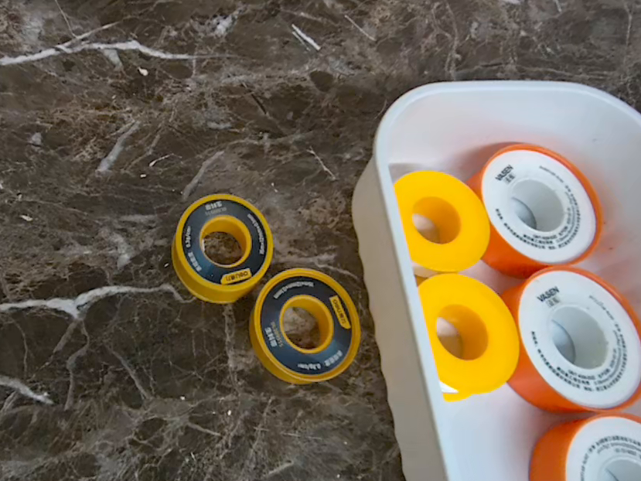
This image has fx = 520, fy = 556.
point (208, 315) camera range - 28.4 cm
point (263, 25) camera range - 37.0 cm
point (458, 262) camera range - 31.4 cm
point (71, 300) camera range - 26.0 cm
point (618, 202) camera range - 35.5 cm
